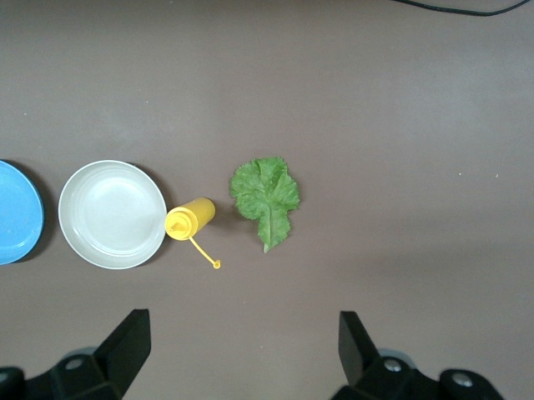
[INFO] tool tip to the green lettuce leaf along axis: 40.8 cm
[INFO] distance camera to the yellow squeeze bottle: 44.5 cm
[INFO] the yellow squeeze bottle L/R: Left
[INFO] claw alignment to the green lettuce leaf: 0.7 cm to the right, 1.7 cm up
